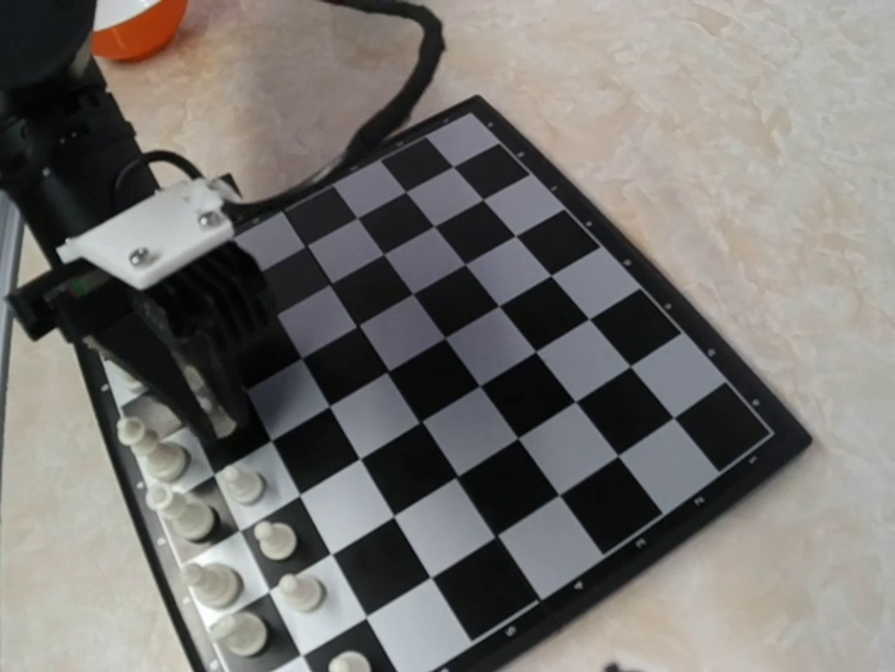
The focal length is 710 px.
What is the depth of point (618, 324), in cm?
33.7
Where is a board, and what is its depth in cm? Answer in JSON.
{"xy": [501, 419], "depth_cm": 32.0}
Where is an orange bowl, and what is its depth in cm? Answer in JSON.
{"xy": [137, 38], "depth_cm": 49.7}
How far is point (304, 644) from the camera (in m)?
0.280
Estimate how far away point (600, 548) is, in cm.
28.6
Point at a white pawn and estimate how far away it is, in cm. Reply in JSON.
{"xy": [165, 461], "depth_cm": 31.7}
